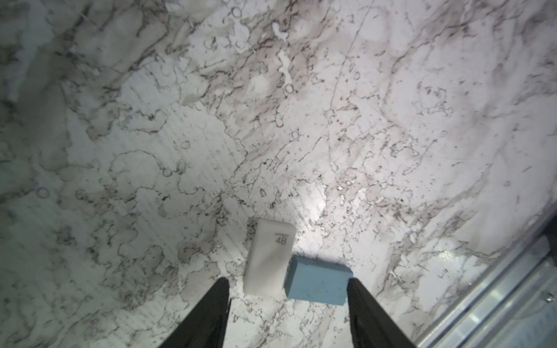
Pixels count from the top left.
Give me the side offset to the blue eraser at (x=317, y=281), measured from the fingertips. Report lengths in centimetres.
Answer:
The arm's lateral step to align the jaws with the blue eraser at (x=317, y=281) is 2.2 centimetres right.
How far should you strafe to line up with the white eraser at (x=269, y=255)? Report lengths in centimetres.
Answer:
Compared with the fingertips, the white eraser at (x=269, y=255) sits off to the side by 0.9 centimetres left.
How far forward along the gripper's pointing direction does the white eraser at (x=269, y=255) sit relative to the gripper's fingertips? Report lengths in centimetres.
Answer:
Ignoring sideways offset, the white eraser at (x=269, y=255) is ahead of the fingertips along the approach axis by 2.3 centimetres.
Please estimate how far the blue eraser at (x=317, y=281) lies ahead of the gripper tips along its pointing axis. Report lengths in centimetres.
Answer:
In the pointing direction, the distance still to close between the jaws and the blue eraser at (x=317, y=281) is 2.4 centimetres.
